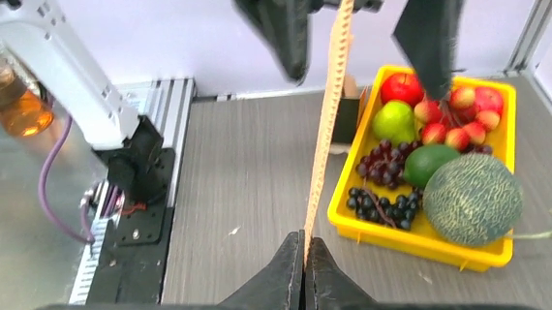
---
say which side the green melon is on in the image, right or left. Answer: right
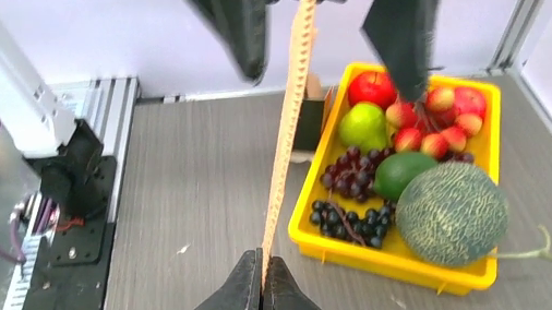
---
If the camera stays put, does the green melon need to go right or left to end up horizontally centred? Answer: left
